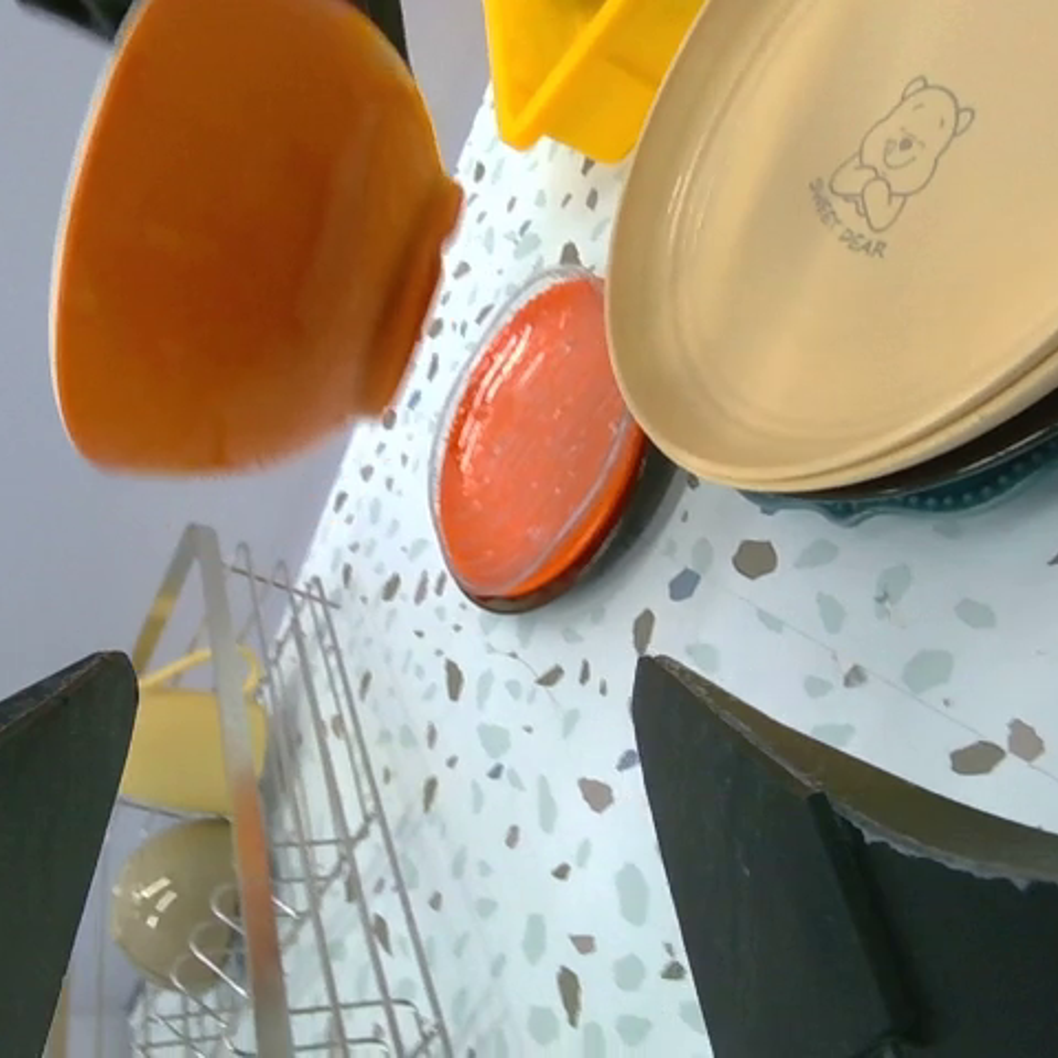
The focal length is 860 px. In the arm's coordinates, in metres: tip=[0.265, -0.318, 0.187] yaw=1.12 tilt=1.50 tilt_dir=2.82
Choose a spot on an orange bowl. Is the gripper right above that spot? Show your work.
Orange bowl: at (261, 214)
Going straight down, the gripper lands at: (954, 814)
Offset right in the image ≈ 0.031 m, ignoring height (the point only appears left of the landing spot because of the viewpoint)
Offset up in the image ≈ 0.062 m
Image right, in the arm's axes = (cos(yaw), sin(yaw)) = (cos(1.12), sin(1.12)) = (0.436, 0.900)
Image up, in the arm's axes = (-sin(yaw), cos(yaw)) = (-0.900, 0.436)
Move = offset right · image right + offset up · image up = 0.031 · (0.436, 0.900) + 0.062 · (-0.900, 0.436) = (-0.042, 0.055) m
Target = tip + move = (0.265, -0.318) + (-0.042, 0.055) = (0.223, -0.263) m
Distance to move = √((-0.042)² + 0.055²) = 0.069 m
Lined up (within 0.02 m)? 0.069 ≥ 0.02, so no
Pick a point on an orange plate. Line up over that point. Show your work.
Orange plate: at (538, 452)
Going straight down, the gripper lands at: (954, 814)
Offset right in the image ≈ -0.120 m
Offset up in the image ≈ 0.192 m
Image right, in the arm's axes = (cos(yaw), sin(yaw)) = (cos(1.12), sin(1.12)) = (0.436, 0.900)
Image up, in the arm's axes = (-sin(yaw), cos(yaw)) = (-0.900, 0.436)
Move = offset right · image right + offset up · image up = -0.120 · (0.436, 0.900) + 0.192 · (-0.900, 0.436) = (-0.225, -0.024) m
Target = tip + move = (0.265, -0.318) + (-0.225, -0.024) = (0.040, -0.342) m
Distance to move = √((-0.225)² + (-0.024)²) = 0.226 m
Lined up before moving (within 0.02 m)? 0.226 ≥ 0.02, so no
